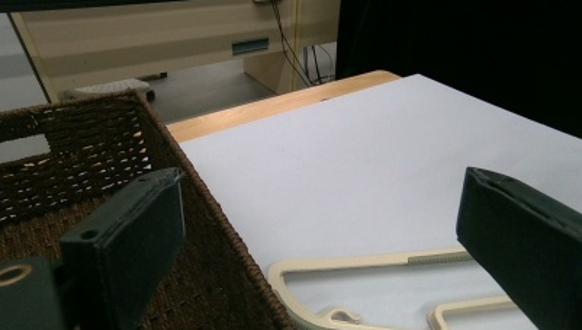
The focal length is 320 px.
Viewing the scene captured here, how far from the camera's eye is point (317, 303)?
274mm

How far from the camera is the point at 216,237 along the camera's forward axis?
0.651 feet

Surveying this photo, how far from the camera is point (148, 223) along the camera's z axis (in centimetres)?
7.3

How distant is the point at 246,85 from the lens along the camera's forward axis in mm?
2054

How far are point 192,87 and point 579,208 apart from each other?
194.2cm

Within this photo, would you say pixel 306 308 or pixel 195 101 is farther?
pixel 195 101

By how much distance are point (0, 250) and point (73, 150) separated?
11.0 centimetres

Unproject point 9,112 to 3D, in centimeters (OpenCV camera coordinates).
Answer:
(-25.0, -4.7, 27.3)

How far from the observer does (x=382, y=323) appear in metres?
0.263

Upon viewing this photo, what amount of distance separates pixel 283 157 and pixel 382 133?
0.582 feet

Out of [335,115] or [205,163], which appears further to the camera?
[335,115]

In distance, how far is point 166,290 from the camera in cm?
26.9

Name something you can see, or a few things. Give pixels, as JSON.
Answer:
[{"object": "hanger", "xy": [357, 263]}]

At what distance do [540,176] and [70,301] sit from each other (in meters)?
0.541

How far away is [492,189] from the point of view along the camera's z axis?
0.079 m

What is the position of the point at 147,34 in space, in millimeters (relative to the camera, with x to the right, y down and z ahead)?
(-600, -546, 1289)

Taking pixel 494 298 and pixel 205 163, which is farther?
pixel 205 163

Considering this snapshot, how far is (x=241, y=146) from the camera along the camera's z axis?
0.461 metres
